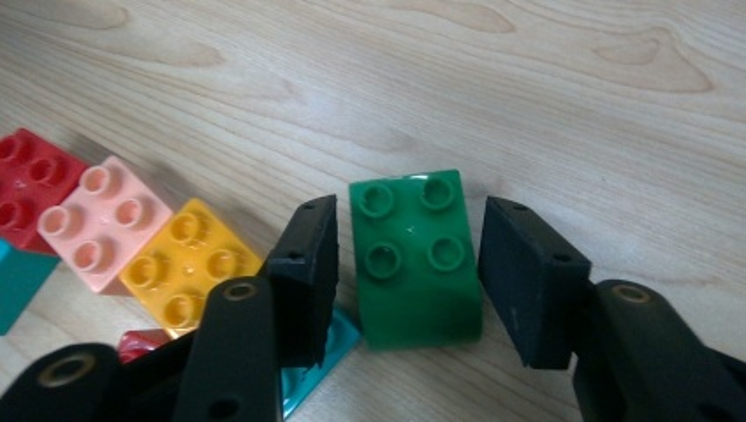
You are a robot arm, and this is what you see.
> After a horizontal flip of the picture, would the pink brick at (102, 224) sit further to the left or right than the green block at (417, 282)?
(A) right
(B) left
(A) right
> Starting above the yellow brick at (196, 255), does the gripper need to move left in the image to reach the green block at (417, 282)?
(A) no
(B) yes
(A) no
